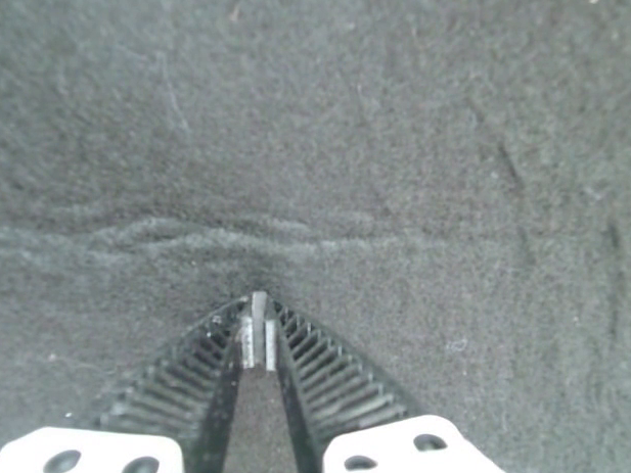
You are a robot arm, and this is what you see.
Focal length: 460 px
What's the camera's distance to the black cloth near x=396, y=142, in mm? Digits only. Answer: 148
What's the distance to point x=556, y=310 from the camera position, in mm? Digits only. Answer: 168
Distance of point x=141, y=231 from camera < 260 mm? (yes/no) Answer: Yes
